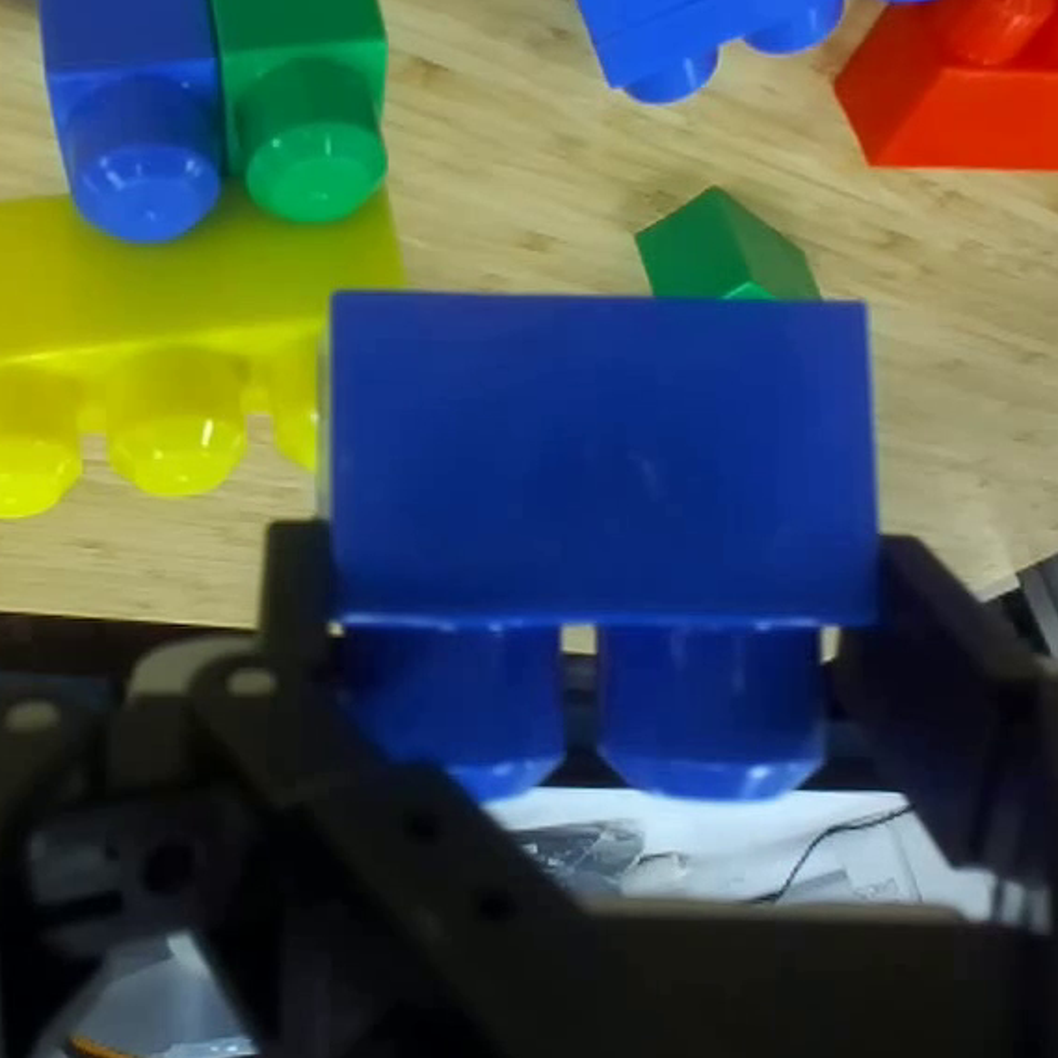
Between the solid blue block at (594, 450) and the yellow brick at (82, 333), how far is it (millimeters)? 129 mm.
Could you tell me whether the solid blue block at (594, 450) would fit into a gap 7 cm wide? Yes.
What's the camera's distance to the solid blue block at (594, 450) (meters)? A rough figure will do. 0.15 m.
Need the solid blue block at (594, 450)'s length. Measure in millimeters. 62 mm.
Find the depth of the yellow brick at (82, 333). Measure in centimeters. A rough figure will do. 26 cm.
